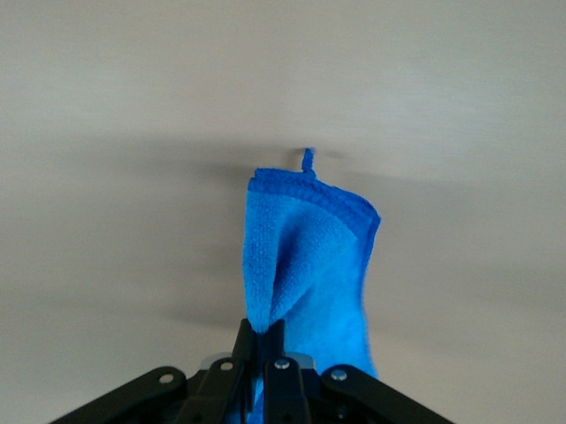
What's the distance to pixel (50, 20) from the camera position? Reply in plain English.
In camera coordinates, pixel (50, 20) has a depth of 29.3 cm.

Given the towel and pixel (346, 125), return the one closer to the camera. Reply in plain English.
In this photo, of the towel and pixel (346, 125), the one closer to the camera is the towel.

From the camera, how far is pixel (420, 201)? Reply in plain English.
Pixel (420, 201) sits 28.7 cm from the camera.

